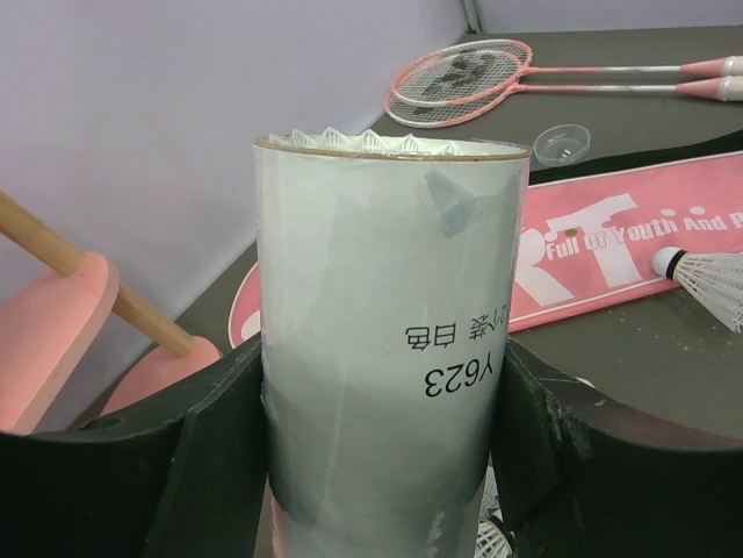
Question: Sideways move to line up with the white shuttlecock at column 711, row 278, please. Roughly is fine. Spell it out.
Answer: Twenty-six centimetres to the right

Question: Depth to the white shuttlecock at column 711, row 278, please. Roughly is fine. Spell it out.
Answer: Thirty-five centimetres

